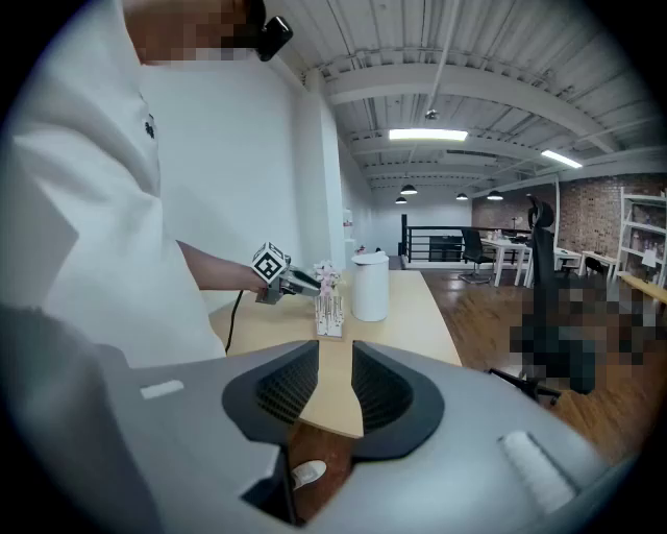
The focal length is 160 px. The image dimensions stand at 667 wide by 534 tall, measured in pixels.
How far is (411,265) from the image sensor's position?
10.733ft

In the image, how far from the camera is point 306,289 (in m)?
0.404

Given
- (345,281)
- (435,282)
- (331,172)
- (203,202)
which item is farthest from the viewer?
(435,282)

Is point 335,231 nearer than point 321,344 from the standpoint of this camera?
No

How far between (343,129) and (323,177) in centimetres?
214.7

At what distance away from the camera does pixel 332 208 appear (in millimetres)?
1548

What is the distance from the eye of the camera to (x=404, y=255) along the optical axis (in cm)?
415.6

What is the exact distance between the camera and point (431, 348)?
38.5 centimetres

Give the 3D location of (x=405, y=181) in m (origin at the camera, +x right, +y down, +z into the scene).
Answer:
(2.361, -2.788, 4.739)

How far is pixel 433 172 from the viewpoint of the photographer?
12.845 feet

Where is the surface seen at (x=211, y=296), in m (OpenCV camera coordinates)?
(-0.605, 0.157, 0.640)

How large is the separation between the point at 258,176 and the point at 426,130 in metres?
2.172

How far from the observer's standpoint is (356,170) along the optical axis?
376.9cm

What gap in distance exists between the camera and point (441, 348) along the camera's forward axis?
37.6 cm

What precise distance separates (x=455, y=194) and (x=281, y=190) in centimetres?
589.6

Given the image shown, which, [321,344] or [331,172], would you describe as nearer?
[321,344]

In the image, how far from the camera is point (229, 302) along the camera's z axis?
0.737 meters

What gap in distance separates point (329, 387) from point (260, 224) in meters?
0.976

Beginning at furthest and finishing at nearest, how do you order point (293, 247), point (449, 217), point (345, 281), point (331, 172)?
point (449, 217) → point (331, 172) → point (293, 247) → point (345, 281)

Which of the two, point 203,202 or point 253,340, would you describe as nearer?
point 253,340

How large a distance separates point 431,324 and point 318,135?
1.700 metres

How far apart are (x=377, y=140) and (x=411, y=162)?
6.243ft

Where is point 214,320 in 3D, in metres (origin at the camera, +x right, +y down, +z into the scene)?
(-0.538, 0.249, 0.574)
